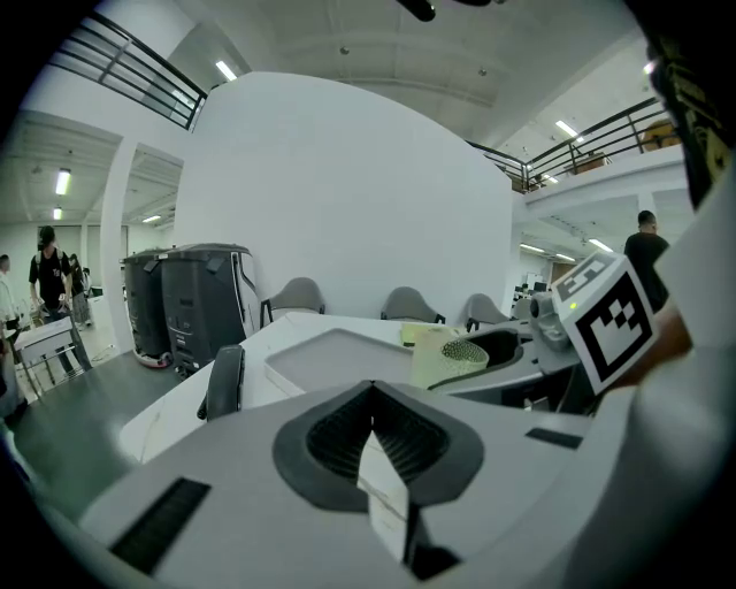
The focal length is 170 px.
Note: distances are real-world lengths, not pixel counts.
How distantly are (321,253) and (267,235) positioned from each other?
577 mm

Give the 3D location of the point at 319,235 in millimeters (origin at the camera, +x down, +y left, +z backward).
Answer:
(-530, 439, -1453)

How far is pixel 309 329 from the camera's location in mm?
573

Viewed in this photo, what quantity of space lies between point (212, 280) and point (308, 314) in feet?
2.649

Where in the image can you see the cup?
(451, 359)

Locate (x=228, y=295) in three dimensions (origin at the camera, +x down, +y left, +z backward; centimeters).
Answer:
(-0.2, 100.5, -104.5)

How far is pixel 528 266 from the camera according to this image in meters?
4.605

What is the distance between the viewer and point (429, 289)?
4.970 ft

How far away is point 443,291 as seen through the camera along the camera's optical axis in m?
1.516

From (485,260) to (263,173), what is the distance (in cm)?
231.1

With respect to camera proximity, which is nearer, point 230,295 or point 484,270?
point 230,295

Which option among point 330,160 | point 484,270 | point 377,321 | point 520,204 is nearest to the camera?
point 377,321

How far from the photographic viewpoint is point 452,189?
4.370 ft

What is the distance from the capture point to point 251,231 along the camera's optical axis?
4.778 ft

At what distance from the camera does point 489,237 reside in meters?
1.404

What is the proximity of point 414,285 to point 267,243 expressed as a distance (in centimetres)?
142.8

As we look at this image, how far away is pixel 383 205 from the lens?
138.8 centimetres

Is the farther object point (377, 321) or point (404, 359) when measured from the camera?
point (377, 321)
